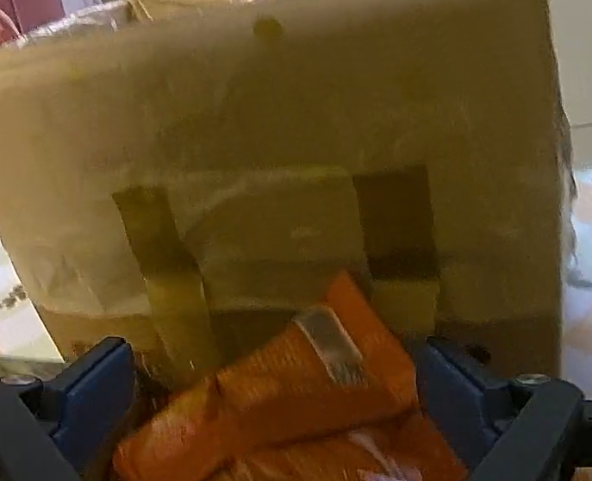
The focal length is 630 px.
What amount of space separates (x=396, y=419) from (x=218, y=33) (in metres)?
0.145

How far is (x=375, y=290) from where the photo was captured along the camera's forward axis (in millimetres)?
264

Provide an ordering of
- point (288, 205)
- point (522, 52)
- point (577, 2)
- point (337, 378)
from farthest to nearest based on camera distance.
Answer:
point (577, 2) > point (288, 205) > point (337, 378) > point (522, 52)

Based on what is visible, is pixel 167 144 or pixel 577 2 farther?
pixel 577 2

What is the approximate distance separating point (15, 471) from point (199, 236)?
0.696ft

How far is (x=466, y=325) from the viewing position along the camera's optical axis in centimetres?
26.2

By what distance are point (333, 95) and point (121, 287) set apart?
155mm

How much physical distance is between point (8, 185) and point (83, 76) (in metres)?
0.094

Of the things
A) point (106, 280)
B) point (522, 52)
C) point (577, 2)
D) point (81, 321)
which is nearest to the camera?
point (522, 52)

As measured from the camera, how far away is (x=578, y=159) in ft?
4.994

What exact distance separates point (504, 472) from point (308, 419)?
0.141 meters

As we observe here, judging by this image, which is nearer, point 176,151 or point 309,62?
point 309,62

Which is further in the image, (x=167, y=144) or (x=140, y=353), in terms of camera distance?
(x=140, y=353)

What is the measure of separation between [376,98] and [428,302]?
8.7cm

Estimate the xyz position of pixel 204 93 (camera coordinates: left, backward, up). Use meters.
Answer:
(0.034, -0.235, 0.054)

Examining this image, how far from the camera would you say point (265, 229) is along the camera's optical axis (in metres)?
0.265

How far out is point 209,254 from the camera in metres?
0.282

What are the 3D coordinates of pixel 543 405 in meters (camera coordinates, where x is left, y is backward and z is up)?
(-0.036, -0.087, -0.024)

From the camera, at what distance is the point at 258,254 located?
0.274m

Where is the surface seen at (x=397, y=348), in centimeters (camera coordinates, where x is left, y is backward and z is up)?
(-3.8, -23.5, -4.0)

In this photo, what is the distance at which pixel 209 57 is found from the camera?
224mm

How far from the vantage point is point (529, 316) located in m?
0.252

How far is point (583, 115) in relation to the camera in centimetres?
161.7
